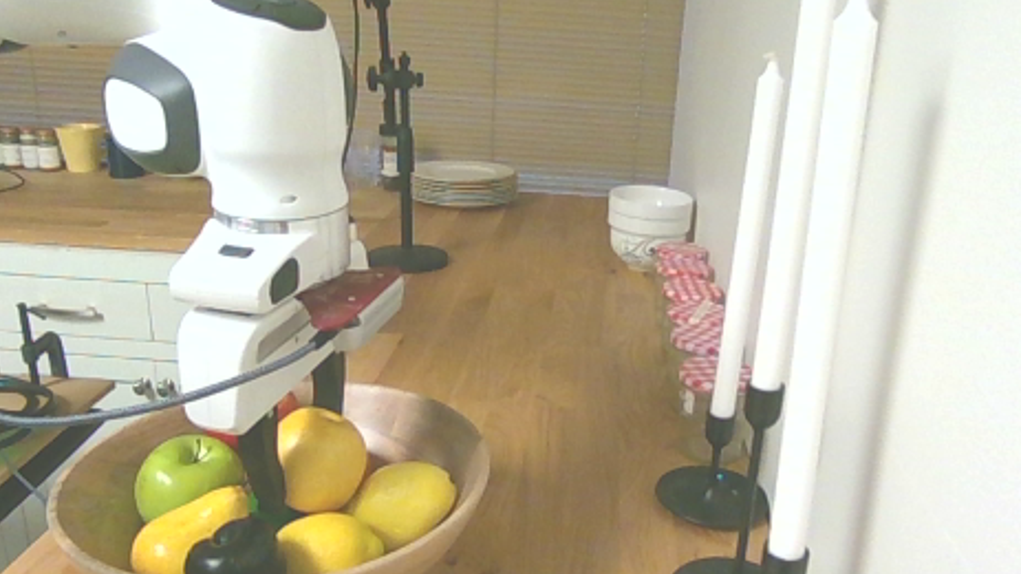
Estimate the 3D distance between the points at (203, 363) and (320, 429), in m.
0.185
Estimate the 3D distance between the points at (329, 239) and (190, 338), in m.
0.104
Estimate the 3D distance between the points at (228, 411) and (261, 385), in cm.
3.4
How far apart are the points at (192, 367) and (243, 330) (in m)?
0.040
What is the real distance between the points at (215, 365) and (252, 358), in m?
0.027
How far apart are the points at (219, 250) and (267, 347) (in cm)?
6.9
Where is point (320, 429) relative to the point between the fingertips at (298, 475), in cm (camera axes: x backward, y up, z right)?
-3.0, 3.0, 0.9
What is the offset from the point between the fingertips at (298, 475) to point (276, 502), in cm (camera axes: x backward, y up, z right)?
4.8, -0.9, -0.2
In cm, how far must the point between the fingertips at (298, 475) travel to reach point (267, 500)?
5.1
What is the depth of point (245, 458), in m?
0.587
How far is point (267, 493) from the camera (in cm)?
60.0
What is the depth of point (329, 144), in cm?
53.6
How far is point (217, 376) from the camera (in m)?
0.513
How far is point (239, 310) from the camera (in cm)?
50.6
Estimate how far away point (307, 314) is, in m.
0.598
